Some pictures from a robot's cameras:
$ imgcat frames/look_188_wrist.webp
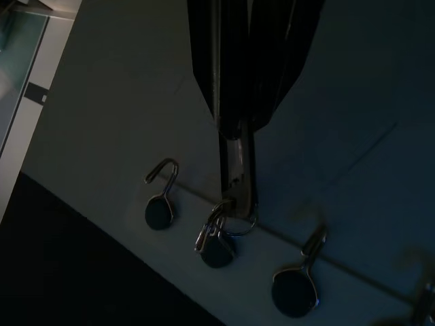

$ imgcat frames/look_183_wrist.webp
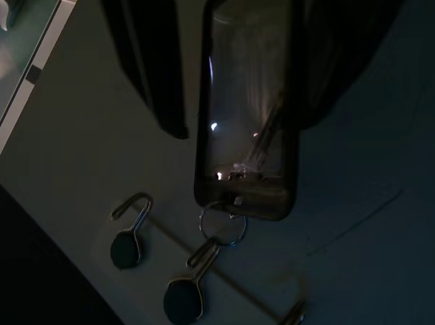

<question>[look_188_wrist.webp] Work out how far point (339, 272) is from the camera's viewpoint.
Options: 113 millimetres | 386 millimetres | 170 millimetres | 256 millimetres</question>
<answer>113 millimetres</answer>
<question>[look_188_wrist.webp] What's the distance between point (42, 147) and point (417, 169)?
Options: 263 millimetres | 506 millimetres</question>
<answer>263 millimetres</answer>
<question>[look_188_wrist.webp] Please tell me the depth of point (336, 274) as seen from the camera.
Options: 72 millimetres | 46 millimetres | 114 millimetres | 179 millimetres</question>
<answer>114 millimetres</answer>
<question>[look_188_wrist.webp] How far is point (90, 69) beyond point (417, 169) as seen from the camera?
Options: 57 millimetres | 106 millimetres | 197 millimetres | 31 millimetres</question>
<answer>106 millimetres</answer>
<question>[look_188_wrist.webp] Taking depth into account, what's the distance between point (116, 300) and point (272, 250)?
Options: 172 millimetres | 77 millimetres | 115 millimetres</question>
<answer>115 millimetres</answer>
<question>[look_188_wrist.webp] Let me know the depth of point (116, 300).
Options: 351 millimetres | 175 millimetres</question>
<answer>175 millimetres</answer>
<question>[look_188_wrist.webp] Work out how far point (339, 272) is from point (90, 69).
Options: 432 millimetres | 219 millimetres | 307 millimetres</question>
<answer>219 millimetres</answer>
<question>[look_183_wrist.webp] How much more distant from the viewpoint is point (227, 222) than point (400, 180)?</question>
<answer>27 millimetres</answer>
